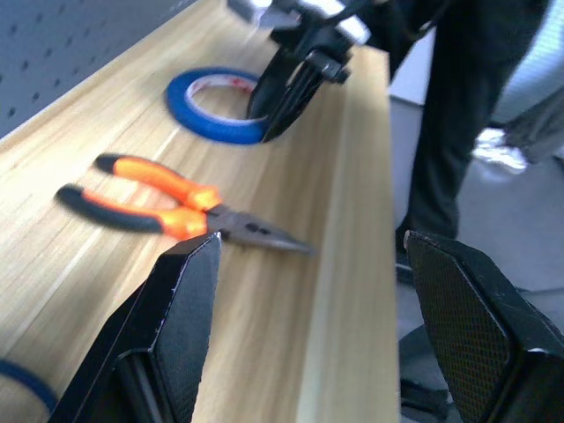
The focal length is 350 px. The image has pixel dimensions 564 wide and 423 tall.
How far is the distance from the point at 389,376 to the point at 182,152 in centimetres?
20.6

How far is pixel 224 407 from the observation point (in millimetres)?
162

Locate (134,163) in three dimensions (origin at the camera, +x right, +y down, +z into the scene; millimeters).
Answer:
(-100, -34, 237)

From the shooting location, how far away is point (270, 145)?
0.967 feet

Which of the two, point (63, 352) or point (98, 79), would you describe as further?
point (98, 79)

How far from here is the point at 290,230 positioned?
0.239m

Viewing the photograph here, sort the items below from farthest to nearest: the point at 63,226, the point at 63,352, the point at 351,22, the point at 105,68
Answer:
the point at 105,68 → the point at 351,22 → the point at 63,226 → the point at 63,352

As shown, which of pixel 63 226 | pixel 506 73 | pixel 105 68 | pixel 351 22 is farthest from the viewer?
pixel 506 73

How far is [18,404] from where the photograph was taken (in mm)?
147

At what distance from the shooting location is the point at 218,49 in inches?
15.46

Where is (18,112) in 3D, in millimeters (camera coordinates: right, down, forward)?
(-193, -75, 251)

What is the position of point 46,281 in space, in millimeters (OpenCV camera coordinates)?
(-123, 36, 180)

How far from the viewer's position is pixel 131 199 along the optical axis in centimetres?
22.7

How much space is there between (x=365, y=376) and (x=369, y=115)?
271 millimetres

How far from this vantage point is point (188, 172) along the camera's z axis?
25.3cm

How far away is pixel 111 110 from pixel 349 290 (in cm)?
23.0

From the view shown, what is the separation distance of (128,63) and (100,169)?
0.472 ft

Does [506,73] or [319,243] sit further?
[506,73]

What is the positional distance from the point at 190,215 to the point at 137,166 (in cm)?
5.5

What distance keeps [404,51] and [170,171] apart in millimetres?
757

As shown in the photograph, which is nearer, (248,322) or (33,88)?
(248,322)

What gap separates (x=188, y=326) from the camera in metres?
0.073

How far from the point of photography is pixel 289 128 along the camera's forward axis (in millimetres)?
317
